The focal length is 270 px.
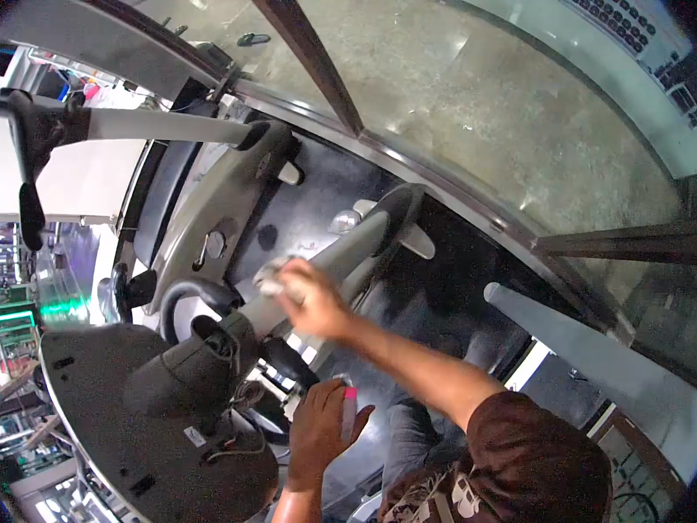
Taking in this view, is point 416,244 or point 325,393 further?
point 416,244

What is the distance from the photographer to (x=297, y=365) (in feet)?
1.26

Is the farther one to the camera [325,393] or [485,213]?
[485,213]

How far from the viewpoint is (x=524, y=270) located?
1.10 metres

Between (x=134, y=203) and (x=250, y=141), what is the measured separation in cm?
97.8

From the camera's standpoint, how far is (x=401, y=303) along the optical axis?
131.1 cm

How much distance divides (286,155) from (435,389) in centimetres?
139.1

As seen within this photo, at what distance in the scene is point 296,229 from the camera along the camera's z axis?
1.42m

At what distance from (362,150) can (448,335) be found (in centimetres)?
100.4

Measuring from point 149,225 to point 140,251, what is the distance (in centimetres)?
19.9

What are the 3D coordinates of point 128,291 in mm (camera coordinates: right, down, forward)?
(-952, 127, 873)

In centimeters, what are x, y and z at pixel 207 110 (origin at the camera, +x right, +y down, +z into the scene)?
(-87.3, -95.5, 132.3)

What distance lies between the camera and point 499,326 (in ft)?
3.94

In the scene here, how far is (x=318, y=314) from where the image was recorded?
36.7 cm

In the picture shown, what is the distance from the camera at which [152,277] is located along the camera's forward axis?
99.8 centimetres

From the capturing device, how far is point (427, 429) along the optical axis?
0.65 m

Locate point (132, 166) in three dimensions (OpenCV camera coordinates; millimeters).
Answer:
(-1339, -598, 1194)

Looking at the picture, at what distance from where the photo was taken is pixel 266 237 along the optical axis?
1439mm

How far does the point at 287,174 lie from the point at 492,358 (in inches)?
58.25

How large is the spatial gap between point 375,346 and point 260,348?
0.17 meters
